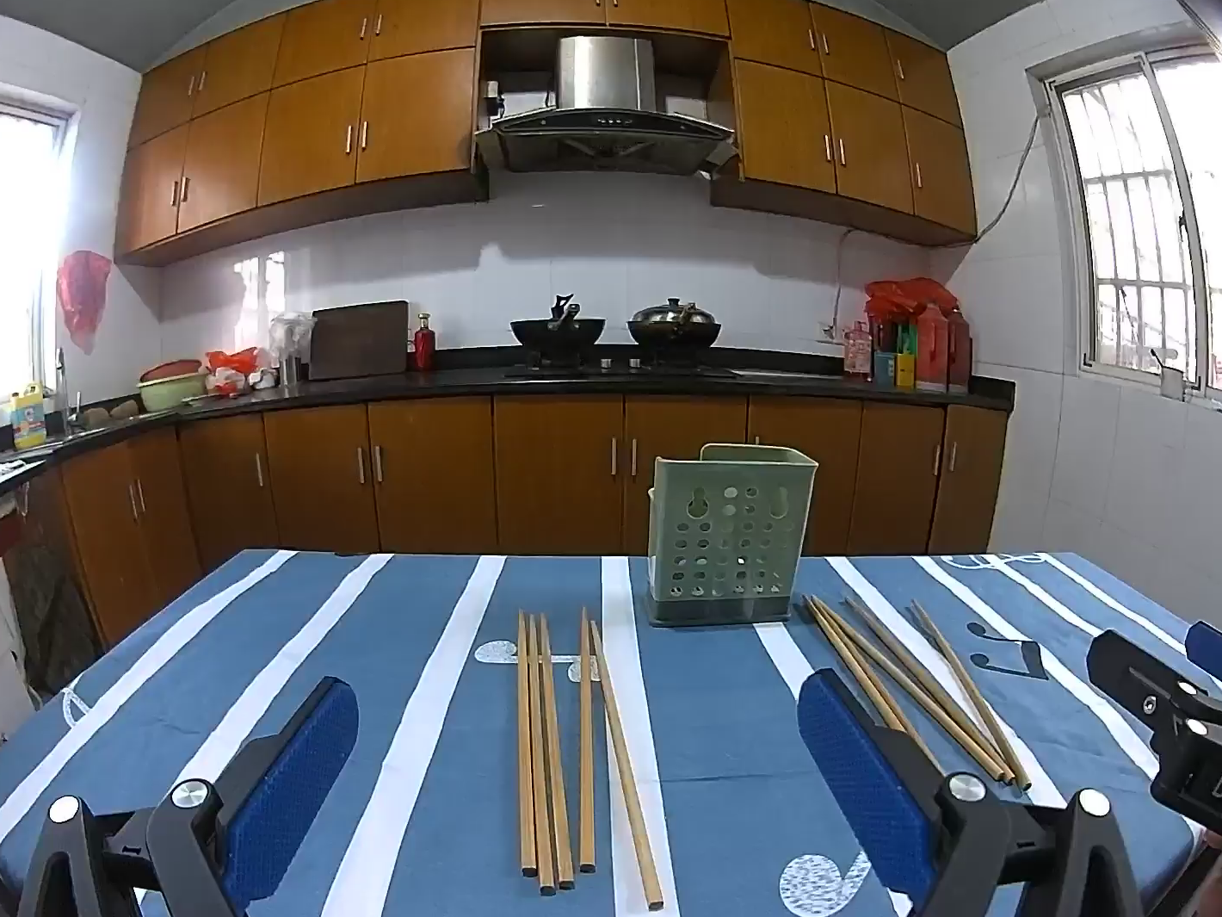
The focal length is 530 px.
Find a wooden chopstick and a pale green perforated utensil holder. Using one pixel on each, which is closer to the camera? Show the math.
Wooden chopstick: at (606, 683), depth ≈ 35.6 cm
Pale green perforated utensil holder: at (731, 512), depth ≈ 40.4 cm
Comparison: 35.6 < 40.4
Answer: wooden chopstick
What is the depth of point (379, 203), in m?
1.63
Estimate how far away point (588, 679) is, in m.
0.36
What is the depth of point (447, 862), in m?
0.21
